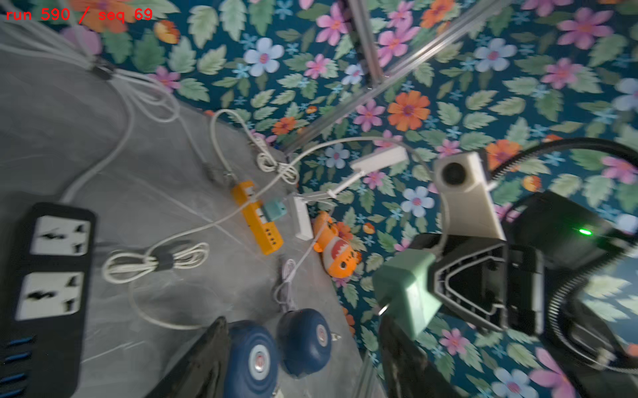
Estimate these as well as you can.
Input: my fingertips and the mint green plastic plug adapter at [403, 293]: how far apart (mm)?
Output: 72 millimetres.
